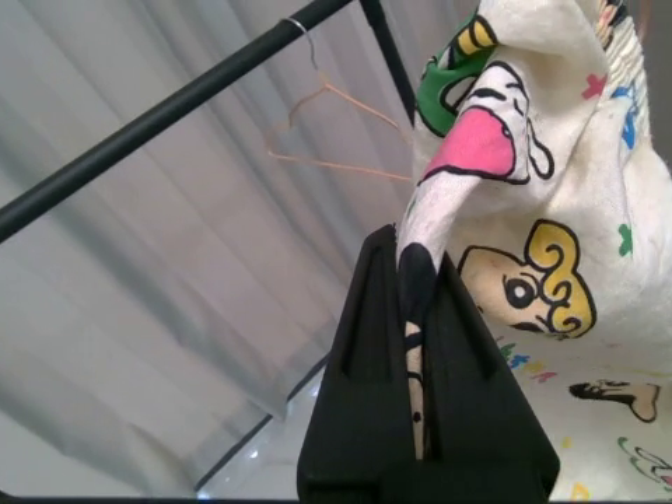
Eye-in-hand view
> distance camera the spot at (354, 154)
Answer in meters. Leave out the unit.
1.22
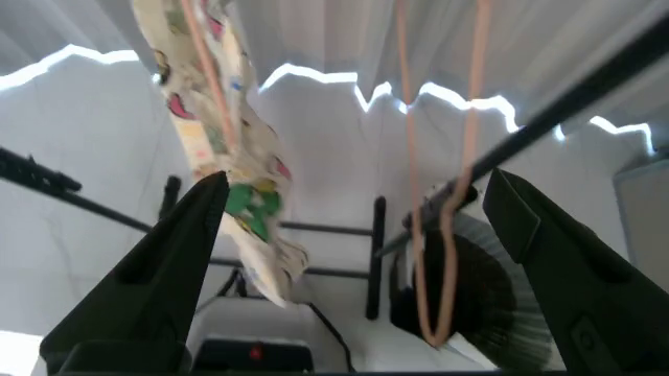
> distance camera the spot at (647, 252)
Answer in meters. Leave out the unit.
1.15
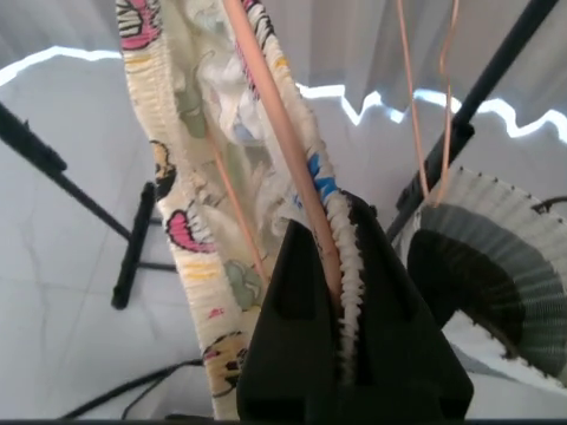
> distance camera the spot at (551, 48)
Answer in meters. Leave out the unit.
0.91
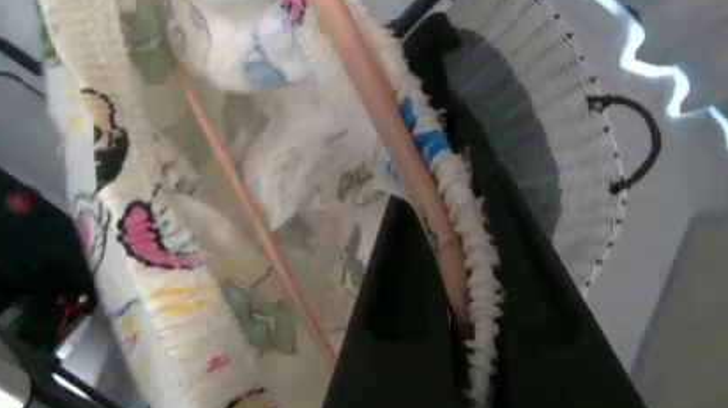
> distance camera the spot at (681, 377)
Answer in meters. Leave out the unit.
1.24
